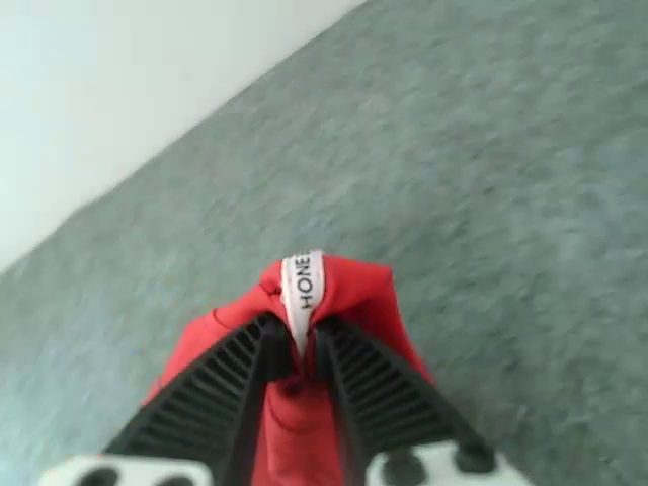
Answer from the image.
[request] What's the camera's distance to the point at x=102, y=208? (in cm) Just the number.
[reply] 44.1
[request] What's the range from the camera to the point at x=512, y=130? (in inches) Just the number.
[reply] 13.2
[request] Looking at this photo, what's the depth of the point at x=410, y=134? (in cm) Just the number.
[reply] 36.1
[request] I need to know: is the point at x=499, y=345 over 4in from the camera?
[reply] Yep
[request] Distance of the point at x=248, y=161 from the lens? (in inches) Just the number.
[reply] 15.9
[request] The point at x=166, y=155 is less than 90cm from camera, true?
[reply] Yep
